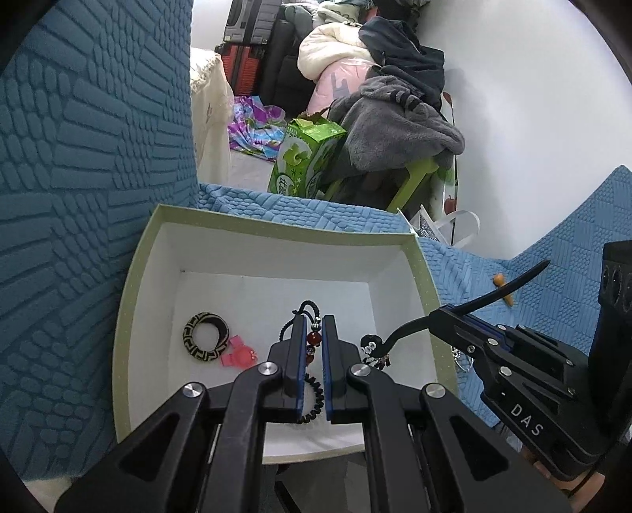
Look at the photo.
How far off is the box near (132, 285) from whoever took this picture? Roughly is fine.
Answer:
129 millimeters
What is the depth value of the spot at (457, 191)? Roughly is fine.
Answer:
765 millimeters
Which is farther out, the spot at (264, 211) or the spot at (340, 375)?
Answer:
the spot at (264, 211)
